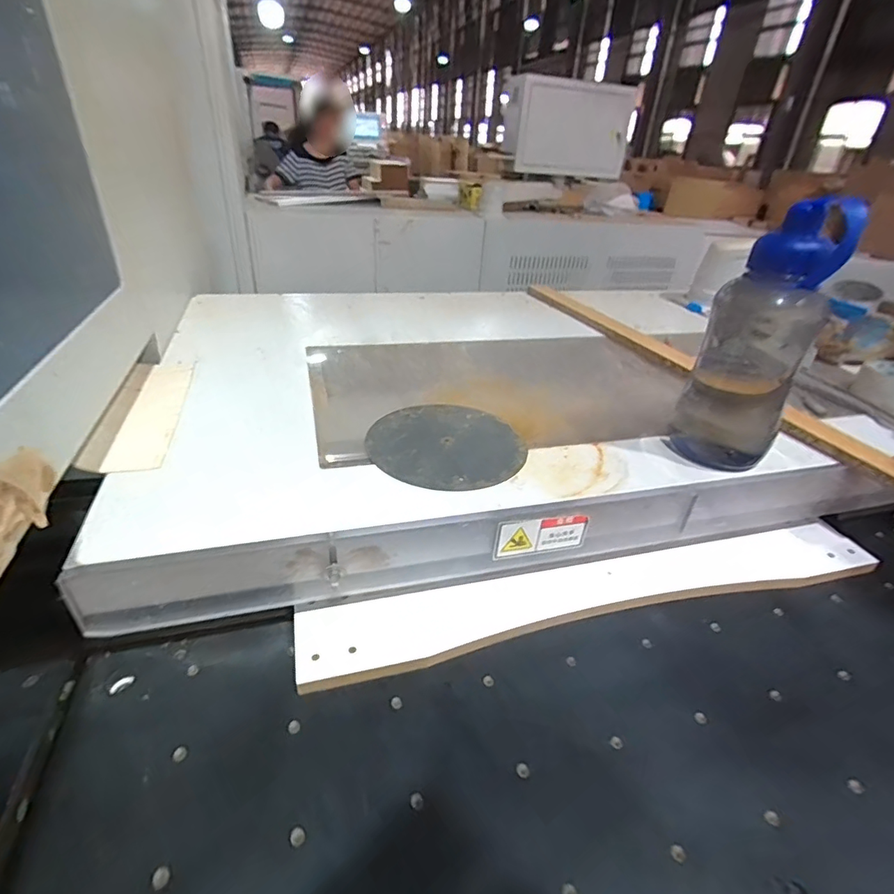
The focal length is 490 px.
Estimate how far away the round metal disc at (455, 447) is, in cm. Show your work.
Edges: (364, 447), (526, 447)
Physical size ~ 18.8 cm
Size in pixels = 526 - 364 = 162 px
Distance = focal length * physical size / size in pixels = 490 * 18.8 / 162 = 56.9 cm
